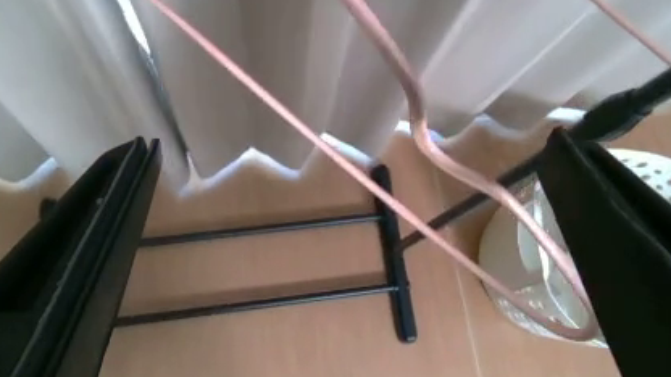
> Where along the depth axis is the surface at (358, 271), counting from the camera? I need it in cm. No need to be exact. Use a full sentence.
The camera sees the surface at (358, 271) at a depth of 122 cm.
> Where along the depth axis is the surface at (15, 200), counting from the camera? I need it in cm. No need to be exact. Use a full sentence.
The camera sees the surface at (15, 200) at a depth of 115 cm.
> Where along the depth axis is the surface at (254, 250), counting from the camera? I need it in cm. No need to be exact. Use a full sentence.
The camera sees the surface at (254, 250) at a depth of 120 cm.
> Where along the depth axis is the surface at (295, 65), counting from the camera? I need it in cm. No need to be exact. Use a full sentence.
The camera sees the surface at (295, 65) at a depth of 81 cm.
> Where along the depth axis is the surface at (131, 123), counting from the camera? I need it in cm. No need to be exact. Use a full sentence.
The camera sees the surface at (131, 123) at a depth of 91 cm.
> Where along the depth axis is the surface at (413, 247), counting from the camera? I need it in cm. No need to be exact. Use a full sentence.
The camera sees the surface at (413, 247) at a depth of 126 cm.
